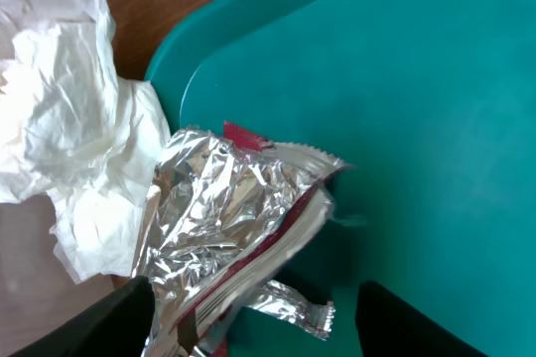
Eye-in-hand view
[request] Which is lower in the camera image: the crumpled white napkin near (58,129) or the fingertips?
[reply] The fingertips
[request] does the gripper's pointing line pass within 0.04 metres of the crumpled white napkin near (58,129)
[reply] No
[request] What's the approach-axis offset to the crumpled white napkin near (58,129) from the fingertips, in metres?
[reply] 0.056
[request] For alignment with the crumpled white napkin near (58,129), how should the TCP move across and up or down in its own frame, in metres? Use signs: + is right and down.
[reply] [-0.080, -0.033]
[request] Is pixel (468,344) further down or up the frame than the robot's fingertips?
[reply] Down
